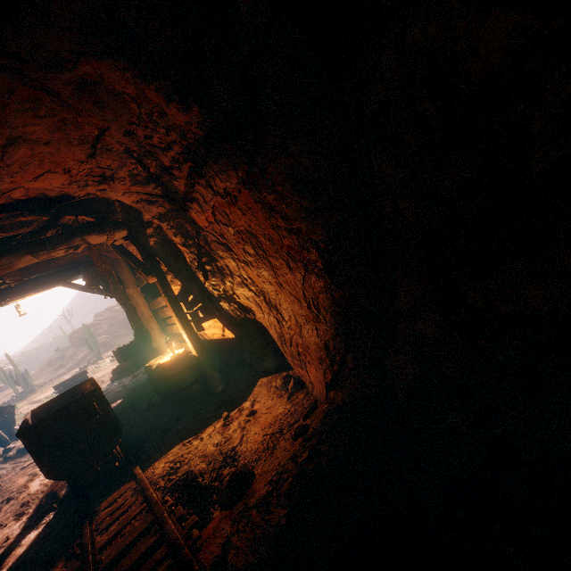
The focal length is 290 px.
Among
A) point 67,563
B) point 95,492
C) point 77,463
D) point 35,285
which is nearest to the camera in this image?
point 67,563

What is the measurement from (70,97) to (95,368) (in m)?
22.6

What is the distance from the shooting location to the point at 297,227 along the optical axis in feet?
9.75

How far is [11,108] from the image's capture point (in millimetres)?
2766

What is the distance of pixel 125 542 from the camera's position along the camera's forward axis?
307 centimetres

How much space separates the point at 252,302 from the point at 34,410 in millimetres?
4153

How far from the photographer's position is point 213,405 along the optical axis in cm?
545

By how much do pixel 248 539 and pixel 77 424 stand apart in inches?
133

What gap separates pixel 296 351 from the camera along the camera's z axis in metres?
4.43

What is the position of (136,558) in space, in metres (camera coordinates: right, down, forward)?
(-1.42, 2.61, 2.73)

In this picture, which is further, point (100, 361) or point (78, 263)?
point (100, 361)

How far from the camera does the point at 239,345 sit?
668cm

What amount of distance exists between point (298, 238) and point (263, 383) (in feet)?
11.2

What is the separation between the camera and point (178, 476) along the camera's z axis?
147 inches

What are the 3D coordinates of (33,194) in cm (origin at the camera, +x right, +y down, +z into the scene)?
(-380, -138, 431)

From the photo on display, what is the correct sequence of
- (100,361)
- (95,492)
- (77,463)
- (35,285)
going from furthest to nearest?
(100,361) > (35,285) > (95,492) > (77,463)

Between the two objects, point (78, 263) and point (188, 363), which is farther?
point (78, 263)

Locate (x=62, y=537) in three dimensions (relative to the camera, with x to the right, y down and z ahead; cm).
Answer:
(-283, 321, 363)

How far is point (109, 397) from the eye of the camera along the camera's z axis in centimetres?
918

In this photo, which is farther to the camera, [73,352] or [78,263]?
[73,352]

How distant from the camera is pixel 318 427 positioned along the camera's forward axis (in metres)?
2.94

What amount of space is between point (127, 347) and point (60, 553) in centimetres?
874

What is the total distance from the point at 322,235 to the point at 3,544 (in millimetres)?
6420
